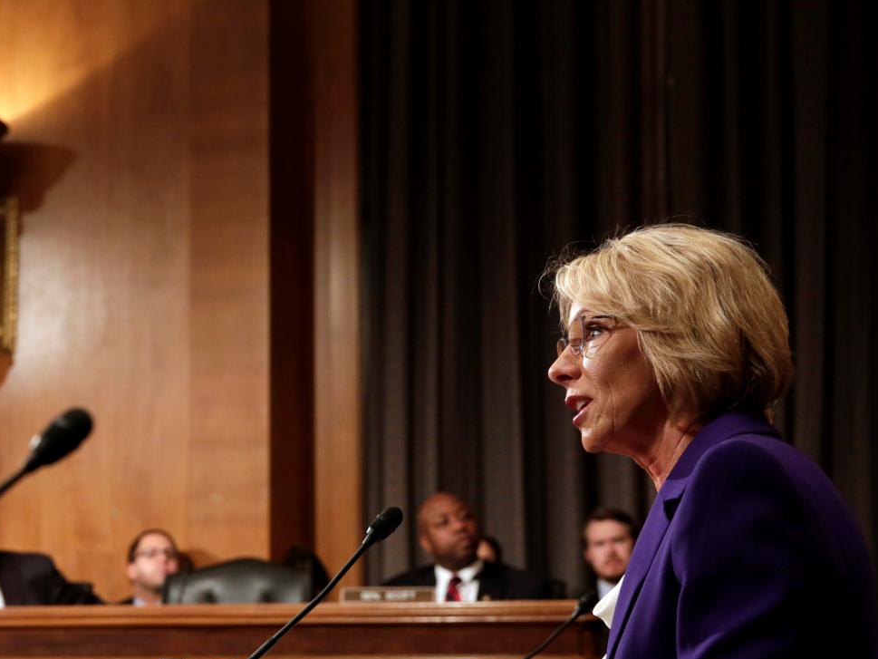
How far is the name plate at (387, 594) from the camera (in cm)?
505.5
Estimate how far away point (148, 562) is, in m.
6.824
